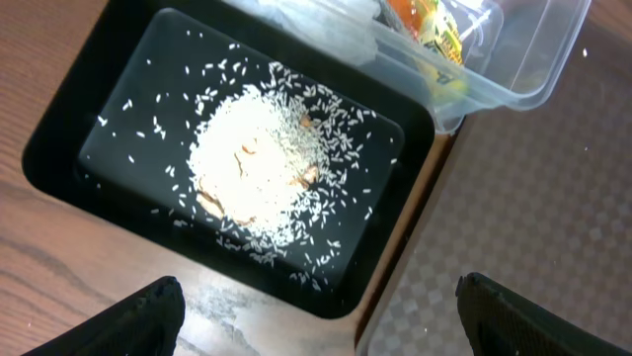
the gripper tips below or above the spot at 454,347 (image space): Above
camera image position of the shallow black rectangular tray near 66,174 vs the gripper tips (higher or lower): Higher
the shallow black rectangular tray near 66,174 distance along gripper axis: 16.4cm
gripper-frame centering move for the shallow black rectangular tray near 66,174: Left: 20.6cm, down: 3.9cm
